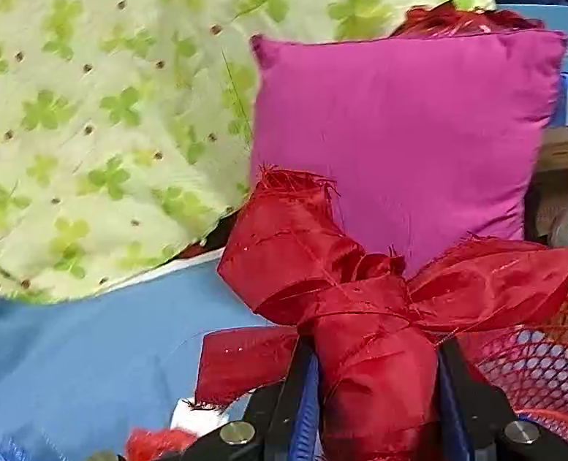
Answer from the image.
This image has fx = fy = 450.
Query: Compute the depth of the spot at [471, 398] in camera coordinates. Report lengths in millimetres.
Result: 80 millimetres
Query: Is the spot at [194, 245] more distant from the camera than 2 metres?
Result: Nope
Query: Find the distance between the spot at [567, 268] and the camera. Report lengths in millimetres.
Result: 122 millimetres
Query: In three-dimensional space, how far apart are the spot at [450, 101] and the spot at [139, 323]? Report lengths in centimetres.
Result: 54.3 centimetres
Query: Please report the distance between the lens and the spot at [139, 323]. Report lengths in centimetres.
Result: 66.6 centimetres
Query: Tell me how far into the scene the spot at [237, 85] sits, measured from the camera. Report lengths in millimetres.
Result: 807 millimetres
